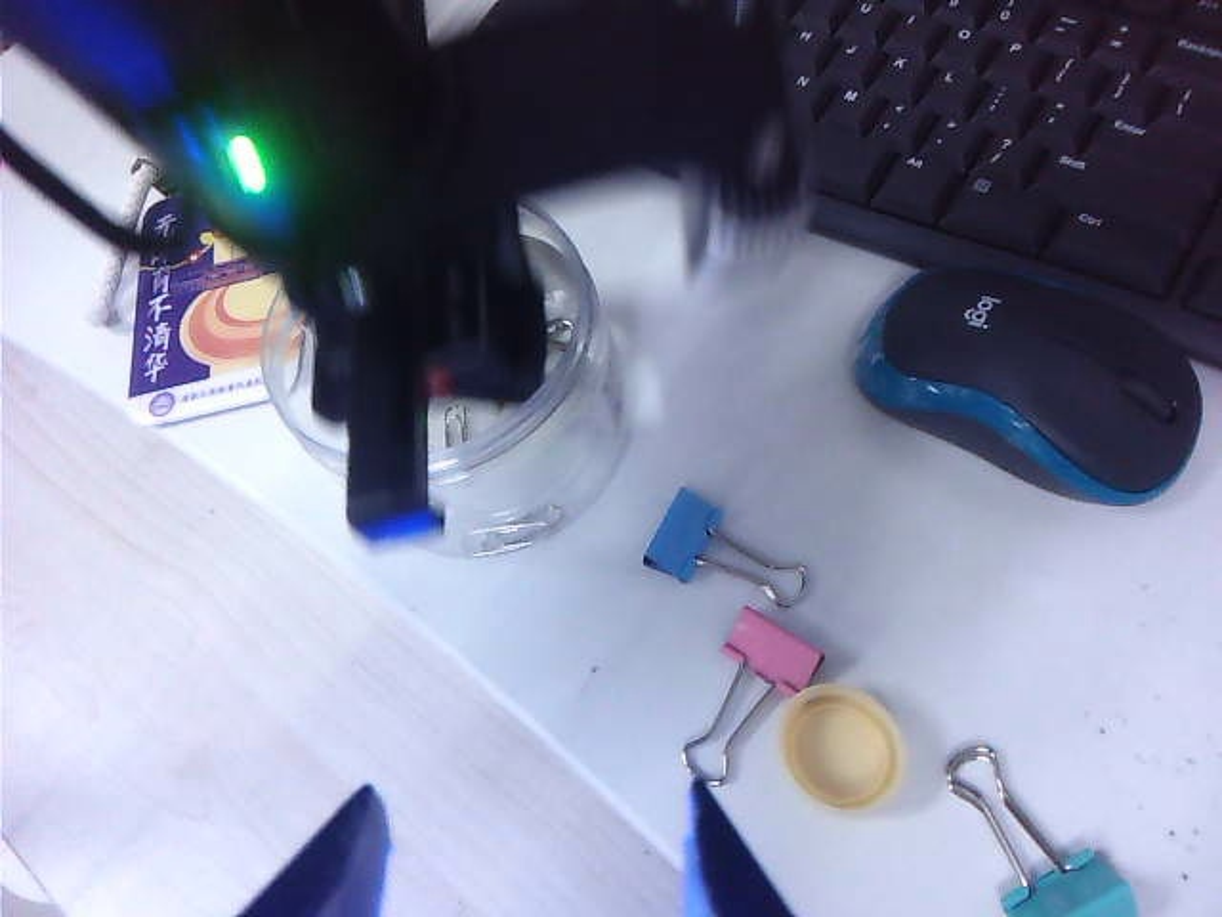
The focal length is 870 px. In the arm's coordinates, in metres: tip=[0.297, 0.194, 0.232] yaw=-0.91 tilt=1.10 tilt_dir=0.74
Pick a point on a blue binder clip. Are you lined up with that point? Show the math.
Blue binder clip: pixel (678, 537)
Where the gripper would land, going straight down: (684, 908)
Offset right in the picture ≈ 0.002 m
Offset up in the picture ≈ 0.099 m
Picture right, in the arm's axes = (cos(yaw), sin(yaw)) = (cos(-0.91), sin(-0.91)) = (0.614, -0.790)
Picture up, in the arm's axes = (-sin(yaw), cos(yaw)) = (0.790, 0.614)
Move = offset right × picture right + offset up × picture up = 0.002 × (0.614, -0.790) + 0.099 × (0.790, 0.614) = (0.079, 0.059) m
Target = tip + move = (0.297, 0.194) + (0.079, 0.059) = (0.376, 0.253) m
Distance to move = √(0.079² + 0.059²) = 0.099 m
Lined up (within 0.02 m)? 0.099 ≥ 0.02, so no
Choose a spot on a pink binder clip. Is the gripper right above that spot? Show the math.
Pink binder clip: pixel (768, 652)
Where the gripper would land, going straight down: (684, 908)
Offset right in the picture ≈ 0.026 m
Offset up in the picture ≈ 0.063 m
Picture right, in the arm's axes = (cos(yaw), sin(yaw)) = (cos(-0.91), sin(-0.91)) = (0.614, -0.790)
Picture up, in the arm's axes = (-sin(yaw), cos(yaw)) = (0.790, 0.614)
Move = offset right × picture right + offset up × picture up = 0.026 × (0.614, -0.790) + 0.063 × (0.790, 0.614) = (0.066, 0.018) m
Target = tip + move = (0.297, 0.194) + (0.066, 0.018) = (0.363, 0.212) m
Distance to move = √(0.066² + 0.018²) = 0.068 m
Lined up (within 0.02 m)? 0.068 ≥ 0.02, so no
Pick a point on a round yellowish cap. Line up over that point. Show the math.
Round yellowish cap: pixel (841, 747)
Where the gripper would land, going straight down: (684, 908)
Offset right in the picture ≈ 0.044 m
Offset up in the picture ≈ 0.038 m
Picture right, in the arm's axes = (cos(yaw), sin(yaw)) = (cos(-0.91), sin(-0.91)) = (0.614, -0.790)
Picture up, in the arm's axes = (-sin(yaw), cos(yaw)) = (0.790, 0.614)
Move = offset right × picture right + offset up × picture up = 0.044 × (0.614, -0.790) + 0.038 × (0.790, 0.614) = (0.057, -0.011) m
Target = tip + move = (0.297, 0.194) + (0.057, -0.011) = (0.354, 0.183) m
Distance to move = √(0.057² + (-0.011)²) = 0.058 m
Lined up before the move (within 0.02 m)? 0.058 ≥ 0.02, so no
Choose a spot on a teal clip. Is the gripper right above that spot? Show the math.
Teal clip: pixel (1068, 889)
Where the gripper would land, going straight down: (684, 908)
Offset right in the picture ≈ 0.094 m
Offset up in the picture ≈ 0.003 m
Picture right, in the arm's axes = (cos(yaw), sin(yaw)) = (cos(-0.91), sin(-0.91)) = (0.614, -0.790)
Picture up, in the arm's axes = (-sin(yaw), cos(yaw)) = (0.790, 0.614)
Move = offset right × picture right + offset up × picture up = 0.094 × (0.614, -0.790) + 0.003 × (0.790, 0.614) = (0.060, -0.072) m
Target = tip + move = (0.297, 0.194) + (0.060, -0.072) = (0.357, 0.122) m
Distance to move = √(0.060² + (-0.072)²) = 0.094 m
Lined up (within 0.02 m)? 0.094 ≥ 0.02, so no
